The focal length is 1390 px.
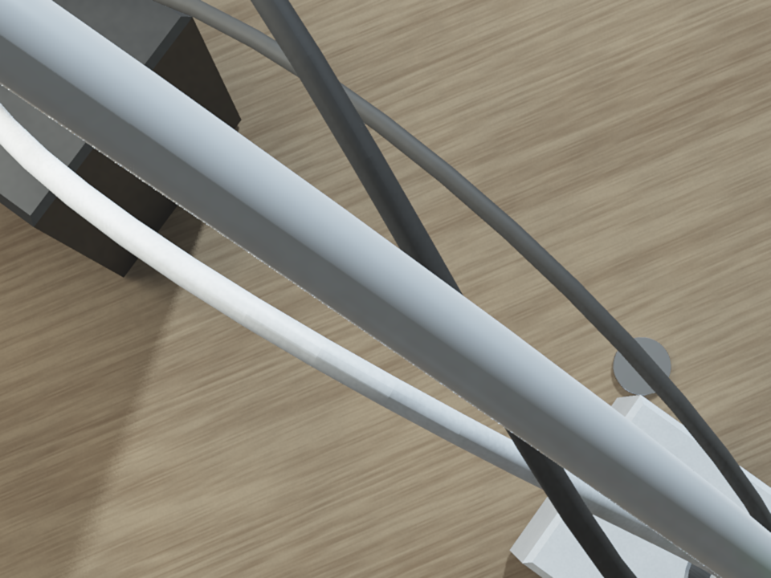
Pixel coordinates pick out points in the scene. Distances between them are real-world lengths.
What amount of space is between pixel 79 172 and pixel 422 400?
0.171 m

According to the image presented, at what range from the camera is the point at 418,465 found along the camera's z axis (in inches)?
18.93

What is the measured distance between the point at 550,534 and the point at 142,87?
0.305 m

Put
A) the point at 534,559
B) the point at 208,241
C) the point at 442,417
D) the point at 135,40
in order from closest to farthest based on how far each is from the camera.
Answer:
1. the point at 442,417
2. the point at 135,40
3. the point at 534,559
4. the point at 208,241

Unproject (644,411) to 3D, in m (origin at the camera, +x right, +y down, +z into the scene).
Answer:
(0.081, 0.038, 0.434)

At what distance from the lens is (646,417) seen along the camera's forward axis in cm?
43.4

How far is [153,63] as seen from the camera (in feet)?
1.198

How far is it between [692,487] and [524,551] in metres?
0.245

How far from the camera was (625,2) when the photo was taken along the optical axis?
0.497 metres

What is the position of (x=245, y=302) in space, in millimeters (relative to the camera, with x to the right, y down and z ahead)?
(-23, 2, 225)

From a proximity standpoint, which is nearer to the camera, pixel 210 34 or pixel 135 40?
pixel 135 40

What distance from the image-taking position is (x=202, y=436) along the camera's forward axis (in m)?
0.482

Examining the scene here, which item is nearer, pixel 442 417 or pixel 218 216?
pixel 218 216

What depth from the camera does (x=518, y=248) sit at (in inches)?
10.54

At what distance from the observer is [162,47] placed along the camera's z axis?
1.198ft

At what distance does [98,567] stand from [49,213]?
161 mm

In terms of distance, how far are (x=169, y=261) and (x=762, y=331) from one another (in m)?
0.306

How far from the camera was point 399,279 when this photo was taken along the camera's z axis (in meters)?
0.167

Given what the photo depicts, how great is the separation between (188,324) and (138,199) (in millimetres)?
65

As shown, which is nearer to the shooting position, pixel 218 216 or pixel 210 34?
pixel 218 216

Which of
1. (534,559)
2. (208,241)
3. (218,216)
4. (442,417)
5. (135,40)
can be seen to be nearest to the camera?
(218,216)

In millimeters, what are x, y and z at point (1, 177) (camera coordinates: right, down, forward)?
(-100, -29, 361)

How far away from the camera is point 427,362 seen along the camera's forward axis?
17.3 cm
